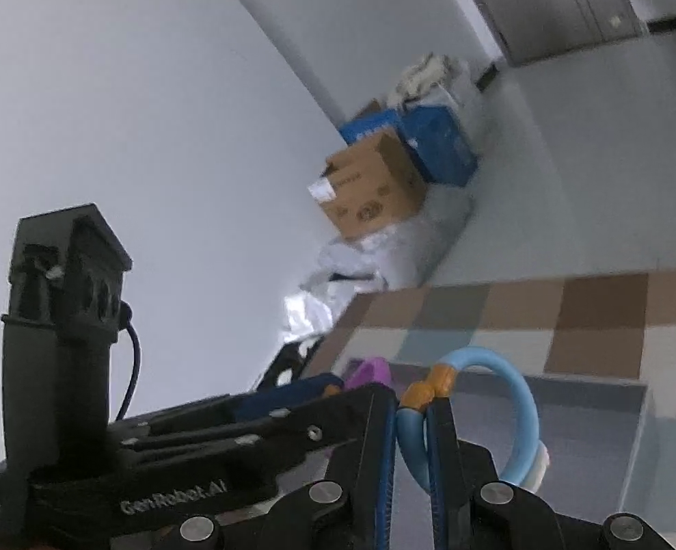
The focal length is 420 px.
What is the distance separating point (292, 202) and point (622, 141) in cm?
103.8

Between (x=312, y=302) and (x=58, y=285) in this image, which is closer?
(x=58, y=285)

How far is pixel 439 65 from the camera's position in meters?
1.276

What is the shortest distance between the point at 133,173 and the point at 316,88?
70.5 centimetres

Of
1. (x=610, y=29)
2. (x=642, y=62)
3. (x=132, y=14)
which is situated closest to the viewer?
(x=132, y=14)

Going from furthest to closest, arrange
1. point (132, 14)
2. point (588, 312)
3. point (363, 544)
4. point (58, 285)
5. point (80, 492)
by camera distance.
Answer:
point (132, 14) > point (588, 312) > point (58, 285) > point (80, 492) > point (363, 544)

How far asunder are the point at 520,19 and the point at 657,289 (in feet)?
7.776

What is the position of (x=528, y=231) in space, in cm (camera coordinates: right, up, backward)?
(49.4, 11.9, -102.0)

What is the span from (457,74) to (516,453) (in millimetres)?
1516

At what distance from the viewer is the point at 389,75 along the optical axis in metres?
1.599

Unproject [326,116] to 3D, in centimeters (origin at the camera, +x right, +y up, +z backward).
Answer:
(-5.3, 53.1, -135.5)

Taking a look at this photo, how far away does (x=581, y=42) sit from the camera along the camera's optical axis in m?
1.785

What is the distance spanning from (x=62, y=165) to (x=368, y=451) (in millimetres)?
1070

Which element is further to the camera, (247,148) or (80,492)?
(247,148)

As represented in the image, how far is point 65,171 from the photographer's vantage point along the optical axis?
85.3 cm

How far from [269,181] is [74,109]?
24.13 inches

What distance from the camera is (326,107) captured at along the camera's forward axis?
139.3 cm

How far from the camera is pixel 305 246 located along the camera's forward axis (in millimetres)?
1286

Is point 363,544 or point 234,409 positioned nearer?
point 363,544

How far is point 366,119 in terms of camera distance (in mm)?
1315

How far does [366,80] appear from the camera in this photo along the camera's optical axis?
151.7 centimetres

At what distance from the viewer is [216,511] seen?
4.09 inches

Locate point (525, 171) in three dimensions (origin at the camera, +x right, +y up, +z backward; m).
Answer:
(0.595, 0.346, -1.243)
